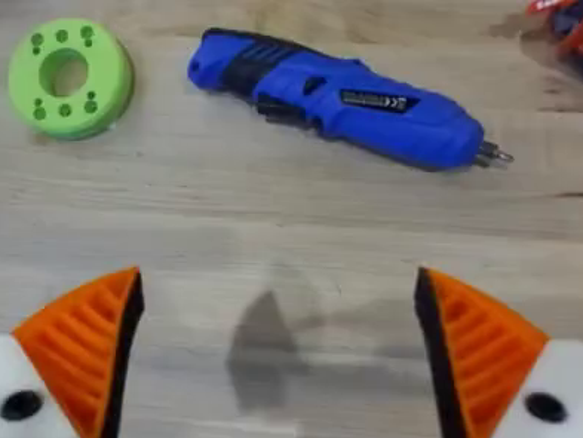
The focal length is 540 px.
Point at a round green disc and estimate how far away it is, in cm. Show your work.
Pixel: (73, 116)
Edge pixels: (9, 78), (132, 78)
Size in the image = 132 - 9 = 123 px
True size ≈ 9.0 cm
Depth = focal length · true size / size in the image = 540 · 9.0 / 123 = 39.5 cm
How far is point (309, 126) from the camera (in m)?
0.395
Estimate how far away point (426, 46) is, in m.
0.395
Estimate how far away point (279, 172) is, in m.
0.394
